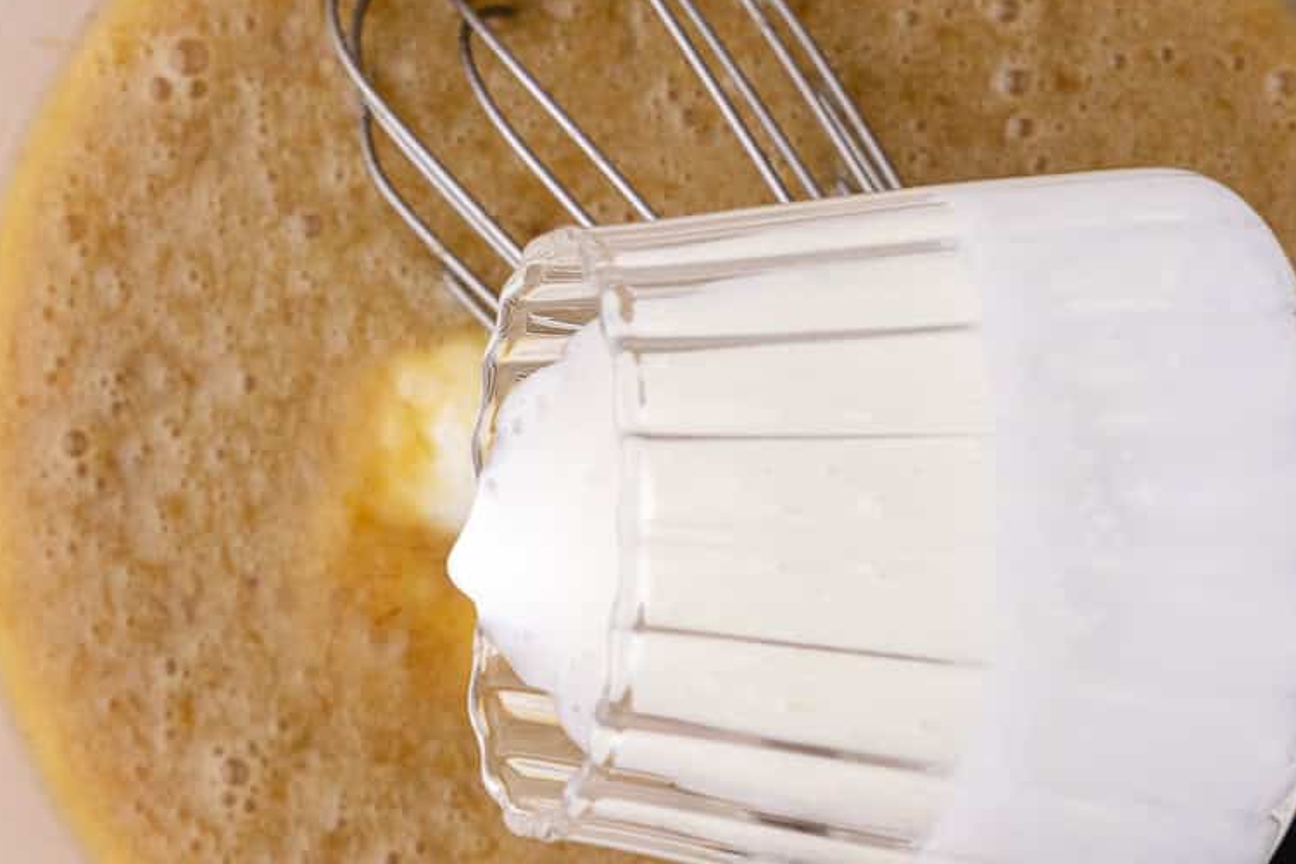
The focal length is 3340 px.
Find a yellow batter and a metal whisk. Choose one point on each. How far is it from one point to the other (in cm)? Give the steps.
Yellow batter: at (328, 340), depth ~ 43.6 cm
Metal whisk: at (687, 16), depth ~ 43.2 cm
Difference in the image plane ~ 6.3 cm
Depth difference = 43.6 - 43.2 = 0.4 cm
Total distance = sqrt(difference in the image plane**2 + depth difference**2) = sqrt(6.3**2 + 0.4**2) = 6.3 cm
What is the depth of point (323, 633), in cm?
43.6
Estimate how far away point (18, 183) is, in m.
0.449
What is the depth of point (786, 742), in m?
0.340
